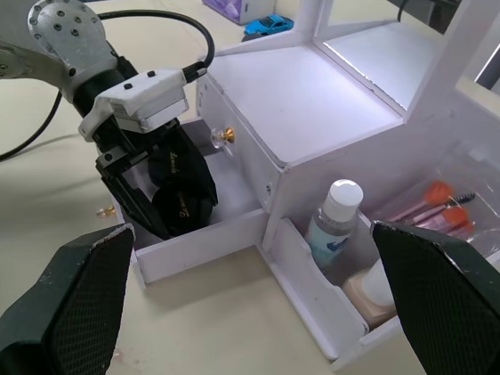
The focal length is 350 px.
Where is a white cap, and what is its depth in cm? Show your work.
Location: (343, 199)
Endpoints: (333, 219), (352, 181)
Size in pixels = √((352 - 333)² + (219 - 181)²) = 42 px
Physical size ≈ 2.9 cm
Depth = focal length × physical size / size in pixels = 350 × 2.9 / 42 = 24.2 cm
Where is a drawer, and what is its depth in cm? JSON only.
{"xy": [215, 109], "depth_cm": 32.2}
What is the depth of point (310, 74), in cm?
32.7
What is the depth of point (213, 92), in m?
0.315
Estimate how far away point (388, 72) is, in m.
0.328
